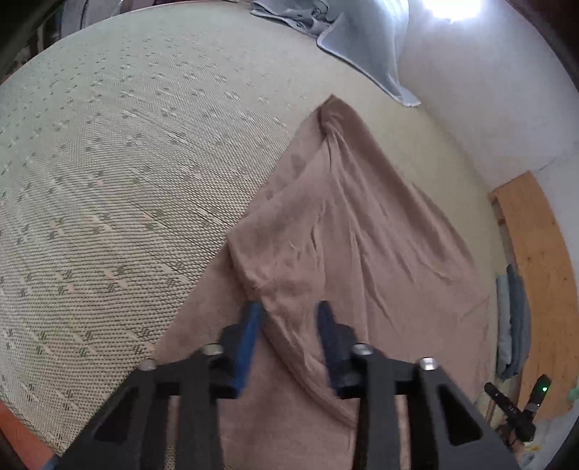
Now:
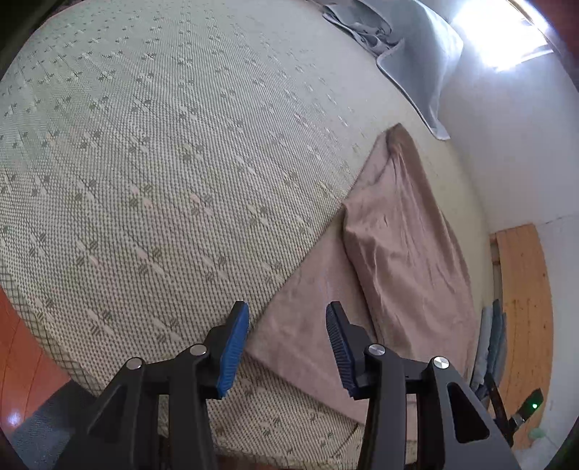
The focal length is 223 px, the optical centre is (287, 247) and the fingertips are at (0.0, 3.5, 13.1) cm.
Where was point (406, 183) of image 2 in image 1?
[346, 164]
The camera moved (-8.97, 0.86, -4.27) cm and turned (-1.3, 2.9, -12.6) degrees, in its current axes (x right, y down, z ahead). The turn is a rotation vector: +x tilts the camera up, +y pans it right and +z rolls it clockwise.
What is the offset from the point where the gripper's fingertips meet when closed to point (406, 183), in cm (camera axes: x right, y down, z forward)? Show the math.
Same point in image 1: (346, 164)
Lens distortion: too large to triangulate
Estimated depth ≈ 26.6 cm
Right of the camera ≈ 16.2 cm
Down from the camera ≈ -8.7 cm
Offset = (right, down, depth) − fingertips = (16.2, -8.7, 26.6) − (0.0, 3.5, 13.1) = (16.2, -12.2, 13.5) cm
Would the fingertips close on that exact spot? no
